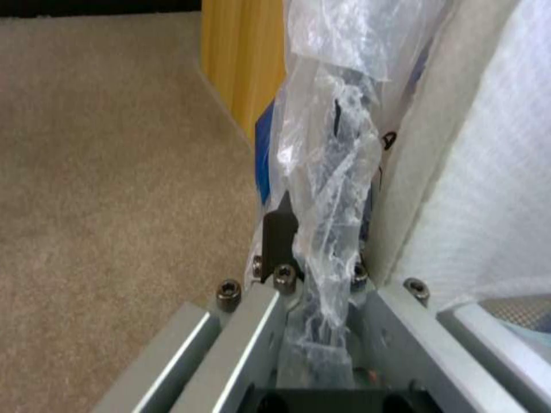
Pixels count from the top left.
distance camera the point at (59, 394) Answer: Around 35.2 centimeters
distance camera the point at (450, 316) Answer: Around 7.8 centimeters
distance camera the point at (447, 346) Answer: Around 6.8 centimeters
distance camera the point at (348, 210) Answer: Around 9.2 centimeters
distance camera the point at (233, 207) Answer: Around 57.9 centimeters
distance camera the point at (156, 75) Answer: Around 72.7 centimeters
